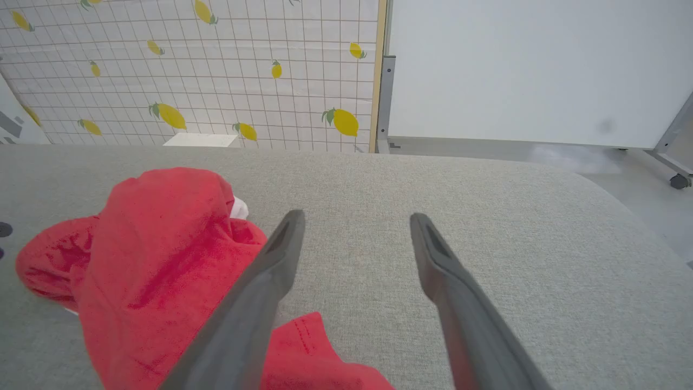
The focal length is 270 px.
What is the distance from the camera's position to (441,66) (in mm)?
928

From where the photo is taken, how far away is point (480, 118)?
1.03m

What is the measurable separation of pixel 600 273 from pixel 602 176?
3.751ft

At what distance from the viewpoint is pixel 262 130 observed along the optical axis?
35.92 inches

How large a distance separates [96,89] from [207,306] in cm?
111.7

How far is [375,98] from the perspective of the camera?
824mm

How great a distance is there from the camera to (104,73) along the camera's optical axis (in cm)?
81.7

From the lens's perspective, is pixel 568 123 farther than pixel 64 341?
Yes

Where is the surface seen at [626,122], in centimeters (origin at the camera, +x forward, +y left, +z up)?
(99.9, -108.5, 27.4)

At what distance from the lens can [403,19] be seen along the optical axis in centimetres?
85.0

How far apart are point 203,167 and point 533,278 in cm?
38.1

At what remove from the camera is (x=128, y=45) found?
30.07 inches

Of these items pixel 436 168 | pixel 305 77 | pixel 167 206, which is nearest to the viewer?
pixel 167 206

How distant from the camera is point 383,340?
0.574ft

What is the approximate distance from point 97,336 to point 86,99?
1136 mm

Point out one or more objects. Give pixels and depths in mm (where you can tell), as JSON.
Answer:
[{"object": "plain white panel", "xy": [530, 71], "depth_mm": 917}, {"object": "bare grey floor", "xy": [639, 184], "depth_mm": 992}, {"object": "castor", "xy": [678, 181]}, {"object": "white box", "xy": [201, 140]}]

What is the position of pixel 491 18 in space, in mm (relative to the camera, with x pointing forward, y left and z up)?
(831, -457, 554)

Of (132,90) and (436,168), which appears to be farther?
(132,90)
